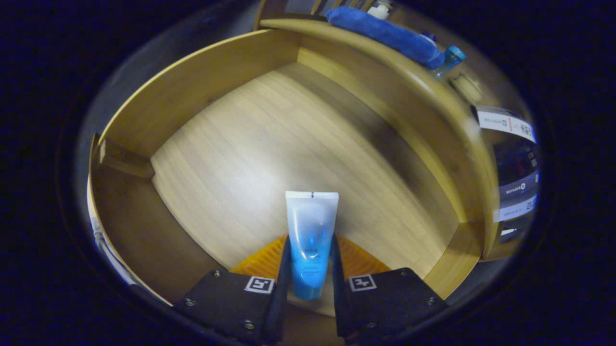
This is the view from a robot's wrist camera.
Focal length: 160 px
<question>How far off is pixel 190,103 from whoever took this picture, in m?</question>
<answer>0.123 m</answer>
<question>Compute the norm of the vector from pixel 347,197 to pixel 190,103. Report lengths in m.</question>
<answer>0.228 m</answer>
<question>What's the depth to pixel 221,112, in m?</question>
<answer>0.160 m</answer>
<question>I'm wondering how far pixel 286,105 is from pixel 193,149. Report lengths in m.</question>
<answer>0.132 m</answer>
<question>how far away is pixel 193,149 from the camera in this shot
Report lengths in m.</question>
<answer>0.151 m</answer>
